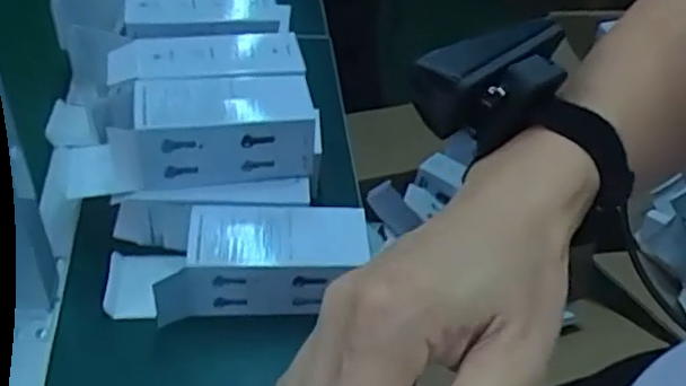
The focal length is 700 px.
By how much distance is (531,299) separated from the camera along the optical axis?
220 millimetres

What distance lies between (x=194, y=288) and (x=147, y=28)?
0.871ft

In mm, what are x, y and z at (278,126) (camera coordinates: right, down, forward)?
(-57, -58, 615)

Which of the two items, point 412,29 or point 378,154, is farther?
point 412,29

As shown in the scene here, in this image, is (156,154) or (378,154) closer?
(156,154)

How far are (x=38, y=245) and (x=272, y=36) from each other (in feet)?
0.96

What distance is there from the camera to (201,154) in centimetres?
61.8

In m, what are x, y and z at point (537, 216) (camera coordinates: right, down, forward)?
(0.069, 0.008, 0.249)

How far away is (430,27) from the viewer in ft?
5.29

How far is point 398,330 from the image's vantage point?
0.21 metres

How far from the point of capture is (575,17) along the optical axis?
71.11 inches

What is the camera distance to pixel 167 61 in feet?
2.15

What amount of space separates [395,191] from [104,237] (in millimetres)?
615

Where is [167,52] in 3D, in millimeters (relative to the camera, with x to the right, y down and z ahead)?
(-167, -134, 664)

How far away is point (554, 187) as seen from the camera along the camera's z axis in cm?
25.8

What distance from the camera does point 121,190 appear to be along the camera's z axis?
0.63 m

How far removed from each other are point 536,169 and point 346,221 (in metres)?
0.39

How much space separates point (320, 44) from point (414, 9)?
0.67 m

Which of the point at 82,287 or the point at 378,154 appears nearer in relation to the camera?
the point at 82,287

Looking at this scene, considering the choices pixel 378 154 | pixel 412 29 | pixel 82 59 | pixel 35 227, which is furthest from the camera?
pixel 412 29

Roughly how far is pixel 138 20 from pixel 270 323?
32.2 centimetres

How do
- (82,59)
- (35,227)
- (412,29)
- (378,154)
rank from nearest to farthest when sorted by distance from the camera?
(35,227), (82,59), (378,154), (412,29)

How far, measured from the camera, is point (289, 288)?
62.2cm
